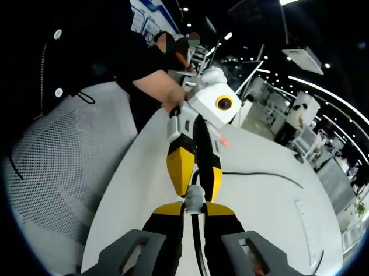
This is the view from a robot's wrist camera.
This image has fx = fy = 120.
the surface at column 275, row 172 camera distance ... 15.1 inches.
the gland at column 195, row 198 camera range ... 4.1 inches.
3D dist the gland at column 195, row 198 to the surface at column 130, row 189 ... 6.5 inches.
the surface at column 130, row 189 distance from viewpoint ... 8.3 inches.
